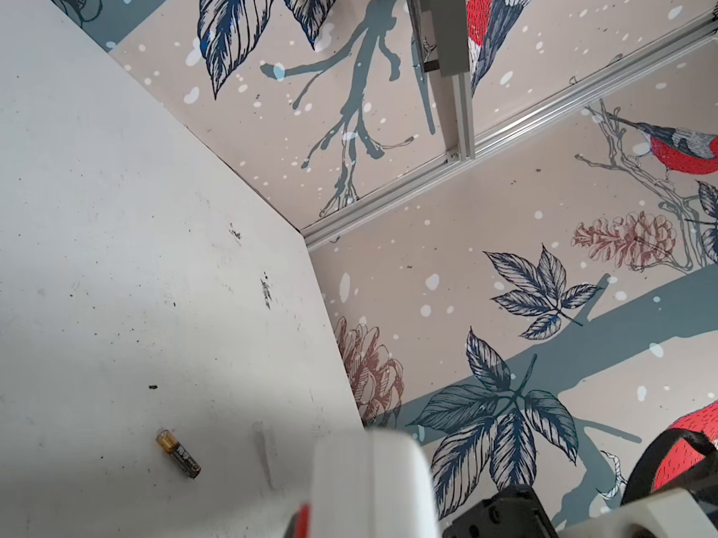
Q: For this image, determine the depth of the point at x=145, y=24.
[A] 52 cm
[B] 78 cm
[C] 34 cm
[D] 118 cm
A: A
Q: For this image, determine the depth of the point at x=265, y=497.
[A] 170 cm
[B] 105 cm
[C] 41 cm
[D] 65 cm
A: C
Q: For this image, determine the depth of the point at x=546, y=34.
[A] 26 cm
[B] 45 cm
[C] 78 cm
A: C
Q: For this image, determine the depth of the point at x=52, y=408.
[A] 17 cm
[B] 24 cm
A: B
